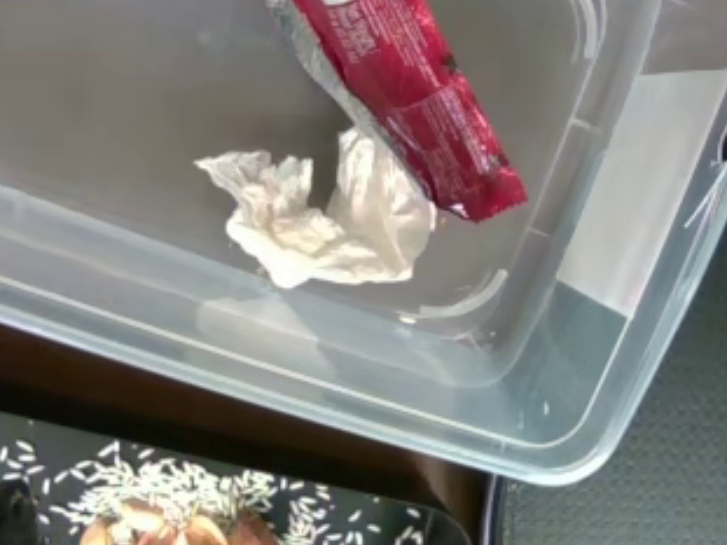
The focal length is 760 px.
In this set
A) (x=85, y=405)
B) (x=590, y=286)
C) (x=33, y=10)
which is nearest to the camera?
(x=590, y=286)

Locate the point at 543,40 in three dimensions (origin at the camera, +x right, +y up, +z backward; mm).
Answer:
(72, 92, -296)

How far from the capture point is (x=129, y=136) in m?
0.295

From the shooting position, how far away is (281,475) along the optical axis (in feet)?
1.019

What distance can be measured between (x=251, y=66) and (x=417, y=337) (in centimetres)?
12.5

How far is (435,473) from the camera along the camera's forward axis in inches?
12.90

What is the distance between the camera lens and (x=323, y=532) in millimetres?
326

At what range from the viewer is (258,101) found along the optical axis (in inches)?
11.63

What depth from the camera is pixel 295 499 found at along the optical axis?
32.2 cm

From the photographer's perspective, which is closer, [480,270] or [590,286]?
[590,286]

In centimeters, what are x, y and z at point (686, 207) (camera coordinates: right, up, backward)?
(9.4, 1.9, -21.4)

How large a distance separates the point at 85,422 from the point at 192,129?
124 millimetres

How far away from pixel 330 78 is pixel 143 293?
0.106 m

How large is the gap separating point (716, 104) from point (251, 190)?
0.154m

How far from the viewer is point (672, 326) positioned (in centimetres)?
21.5

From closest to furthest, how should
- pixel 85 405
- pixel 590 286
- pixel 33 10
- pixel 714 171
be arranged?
1. pixel 714 171
2. pixel 590 286
3. pixel 33 10
4. pixel 85 405

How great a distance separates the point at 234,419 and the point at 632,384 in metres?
0.168

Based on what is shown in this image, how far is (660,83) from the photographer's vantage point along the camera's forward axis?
10.18 inches

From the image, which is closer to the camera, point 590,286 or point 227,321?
point 590,286

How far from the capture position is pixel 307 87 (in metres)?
0.295

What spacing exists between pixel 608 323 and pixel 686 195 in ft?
0.153

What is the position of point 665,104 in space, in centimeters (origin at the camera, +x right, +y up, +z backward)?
(10.2, 5.7, -24.9)

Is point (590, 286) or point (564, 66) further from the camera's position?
point (564, 66)
